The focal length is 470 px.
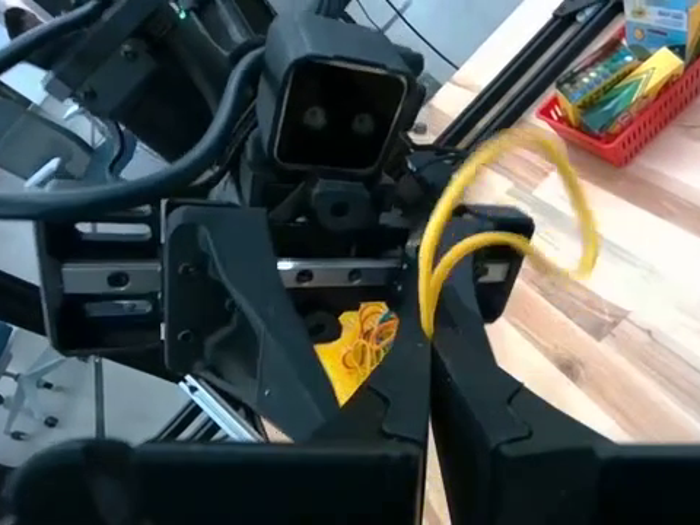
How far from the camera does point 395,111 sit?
173mm

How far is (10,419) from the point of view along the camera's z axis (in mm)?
3221

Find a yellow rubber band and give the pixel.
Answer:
[500,239]

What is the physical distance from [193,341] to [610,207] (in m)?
0.46

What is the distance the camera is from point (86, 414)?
279.3cm

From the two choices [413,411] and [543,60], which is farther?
[543,60]

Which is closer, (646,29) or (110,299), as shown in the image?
(110,299)

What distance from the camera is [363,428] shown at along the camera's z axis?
62 mm

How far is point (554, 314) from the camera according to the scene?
460 millimetres

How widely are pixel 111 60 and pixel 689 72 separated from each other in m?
0.50

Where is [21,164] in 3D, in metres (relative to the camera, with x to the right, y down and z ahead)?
(-1.860, -0.559, 2.812)

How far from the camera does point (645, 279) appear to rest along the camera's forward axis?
0.42 metres

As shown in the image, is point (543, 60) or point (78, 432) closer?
point (543, 60)

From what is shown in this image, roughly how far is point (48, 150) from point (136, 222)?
127.79 inches

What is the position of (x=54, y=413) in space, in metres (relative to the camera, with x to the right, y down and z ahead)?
(-1.824, 0.937, 3.044)

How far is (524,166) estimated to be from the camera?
57.6 cm

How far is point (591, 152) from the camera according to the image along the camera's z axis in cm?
50.9
